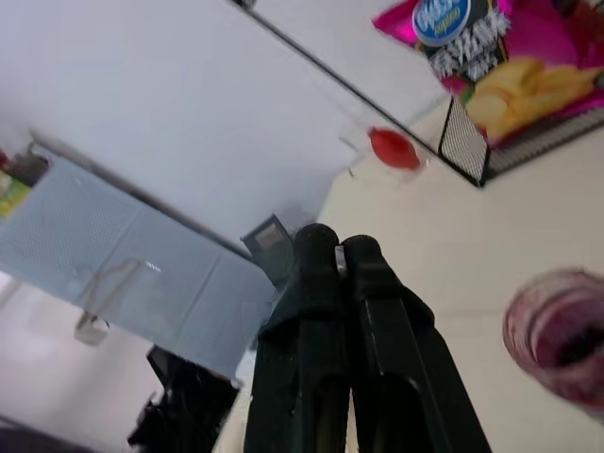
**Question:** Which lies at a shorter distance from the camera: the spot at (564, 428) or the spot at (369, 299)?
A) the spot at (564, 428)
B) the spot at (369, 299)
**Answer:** B

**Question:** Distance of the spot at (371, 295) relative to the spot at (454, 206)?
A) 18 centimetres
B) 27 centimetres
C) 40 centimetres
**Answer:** C

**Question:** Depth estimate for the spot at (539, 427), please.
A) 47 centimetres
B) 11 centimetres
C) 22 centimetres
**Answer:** C

